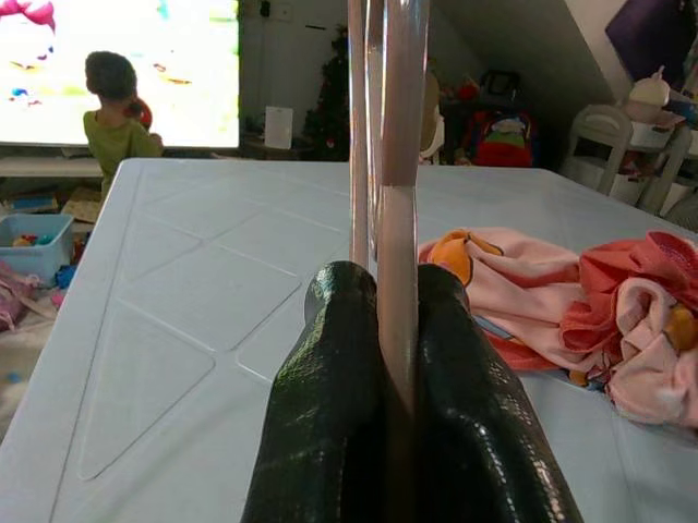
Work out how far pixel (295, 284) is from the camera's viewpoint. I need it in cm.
approx. 36 centimeters
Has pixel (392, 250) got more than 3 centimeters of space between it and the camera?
yes
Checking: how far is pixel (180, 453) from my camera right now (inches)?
approx. 8 inches
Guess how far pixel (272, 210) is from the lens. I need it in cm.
approx. 50 centimeters
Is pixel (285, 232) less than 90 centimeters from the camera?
yes
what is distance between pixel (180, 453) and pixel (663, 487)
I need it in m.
approx. 0.23 meters
